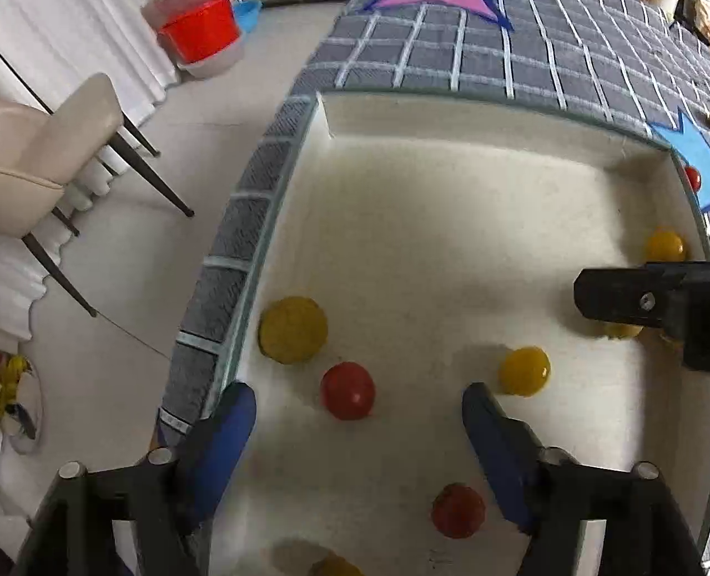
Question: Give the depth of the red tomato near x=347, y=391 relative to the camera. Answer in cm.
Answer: 12.0

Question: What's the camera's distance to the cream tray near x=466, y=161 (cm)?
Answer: 17.1

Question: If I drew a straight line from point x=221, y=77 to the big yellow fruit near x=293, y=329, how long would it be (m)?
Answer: 1.522

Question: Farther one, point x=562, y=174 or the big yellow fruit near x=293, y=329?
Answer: point x=562, y=174

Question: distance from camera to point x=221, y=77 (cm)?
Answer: 119.9

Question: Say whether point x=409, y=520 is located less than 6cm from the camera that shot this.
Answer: no

